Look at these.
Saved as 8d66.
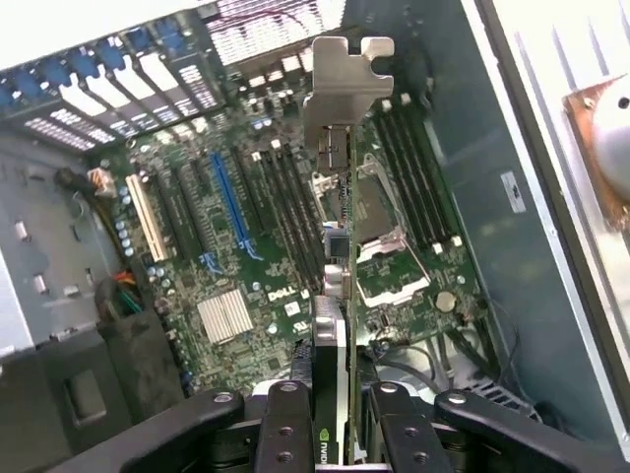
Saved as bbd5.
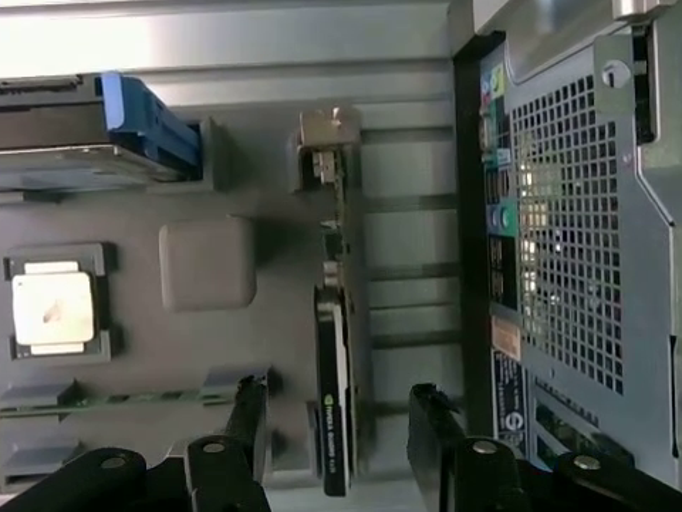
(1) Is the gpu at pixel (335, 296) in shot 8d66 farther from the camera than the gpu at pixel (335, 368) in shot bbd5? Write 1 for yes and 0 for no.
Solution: 0
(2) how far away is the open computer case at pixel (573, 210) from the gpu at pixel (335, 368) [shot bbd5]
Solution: roughly 11.7 centimeters
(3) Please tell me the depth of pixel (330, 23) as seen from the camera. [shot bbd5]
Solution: roughly 31.4 centimeters
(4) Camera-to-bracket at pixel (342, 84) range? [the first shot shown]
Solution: roughly 12.0 centimeters
